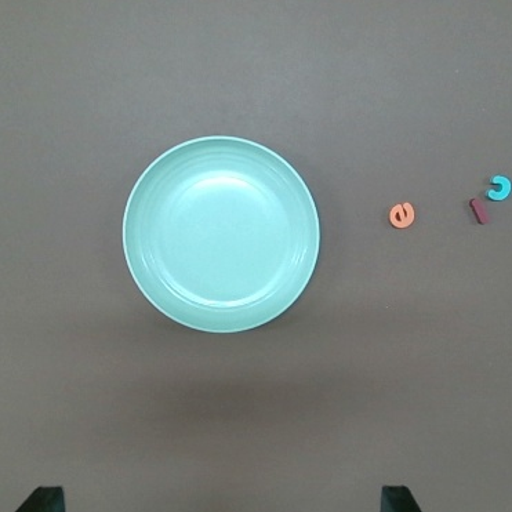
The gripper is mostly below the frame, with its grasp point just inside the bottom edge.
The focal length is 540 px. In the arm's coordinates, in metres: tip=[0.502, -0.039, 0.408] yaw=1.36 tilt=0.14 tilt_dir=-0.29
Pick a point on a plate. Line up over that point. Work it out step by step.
Plate: at (221, 217)
Going straight down, the gripper lands at: (252, 266)
Gap right in the picture ~ -0.031 m
Gap up in the picture ~ 0.052 m
Picture right, in the arm's axes = (cos(yaw), sin(yaw)) = (cos(1.36), sin(1.36)) = (0.209, 0.978)
Picture up, in the arm's axes = (-sin(yaw), cos(yaw)) = (-0.978, 0.209)
Move = gap right * picture right + gap up * picture up = -0.031 * (0.209, 0.978) + 0.052 * (-0.978, 0.209) = (-0.057, -0.019) m
Goal = tip + move = (0.502, -0.039) + (-0.057, -0.019) = (0.445, -0.058) m
Distance to move = sqrt((-0.057)**2 + (-0.019)**2) = 0.060 m
Lined up already (within 0.02 m)? 0.060 >= 0.02, so no
